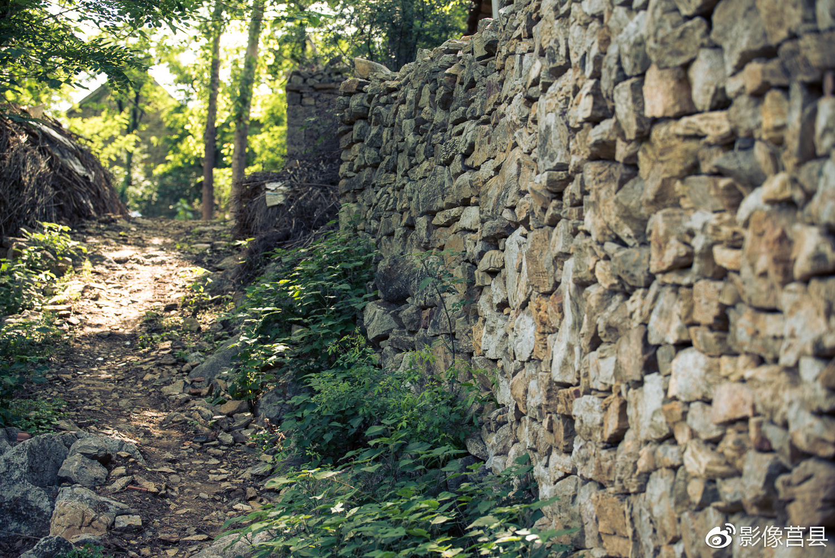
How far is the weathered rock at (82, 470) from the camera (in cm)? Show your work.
Edges: (62, 463), (105, 480)
Actual size ≈ 31.8 cm
Apparent size = √((105 - 62)² + (480 - 463)²) = 46 px
Focal length ≈ 580 px
Depth = focal length × actual size / apparent size = 580 × 31.8 / 46 = 401.0 cm
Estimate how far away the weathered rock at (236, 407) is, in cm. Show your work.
Edges: (219, 410), (248, 403)
Actual size ≈ 27.4 cm
Apparent size = √((248 - 219)² + (410 - 403)²) = 30 px
Depth = focal length × actual size / apparent size = 580 × 27.4 / 30 = 529.7 cm
